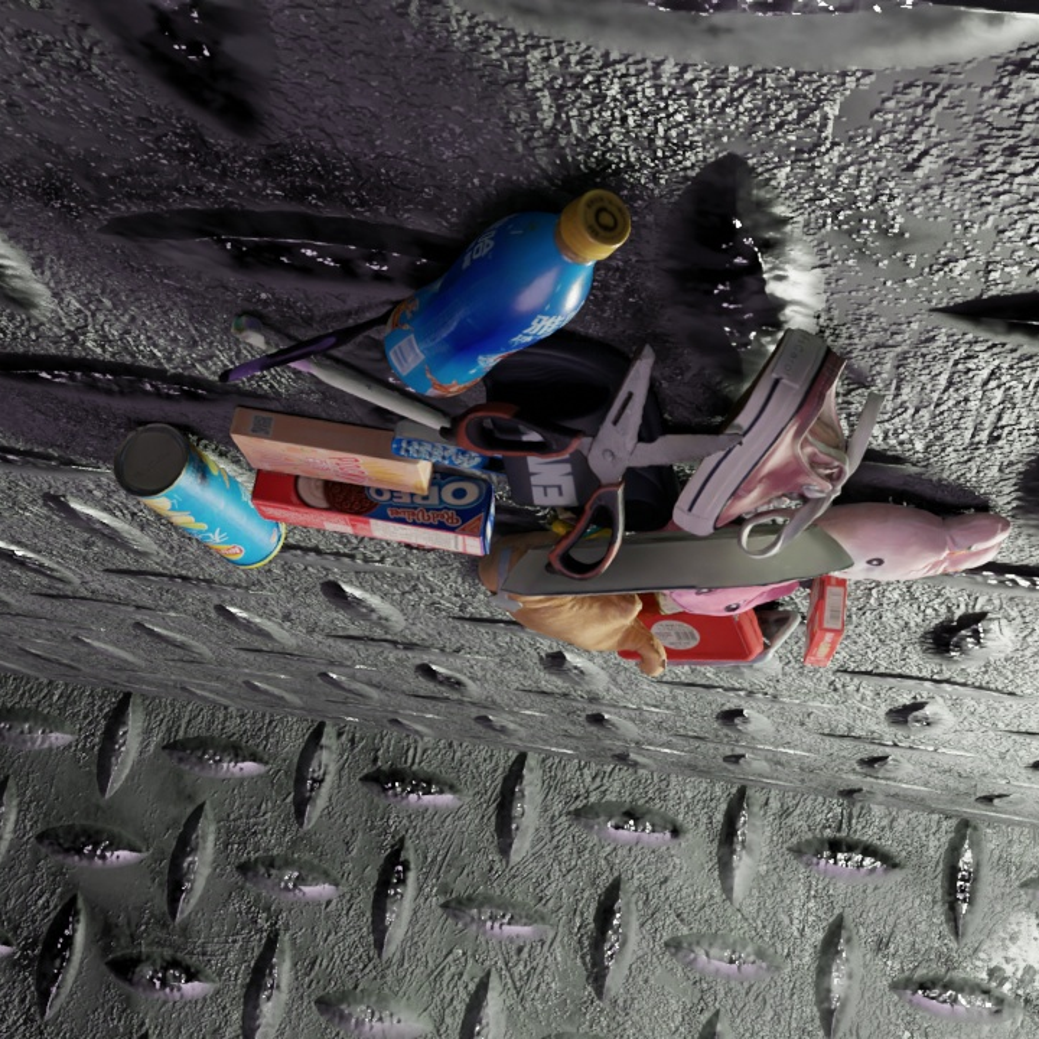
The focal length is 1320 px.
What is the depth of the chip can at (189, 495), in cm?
123.2
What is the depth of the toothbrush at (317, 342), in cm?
87.2
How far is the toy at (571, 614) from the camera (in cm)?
131.3
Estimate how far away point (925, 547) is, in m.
1.02
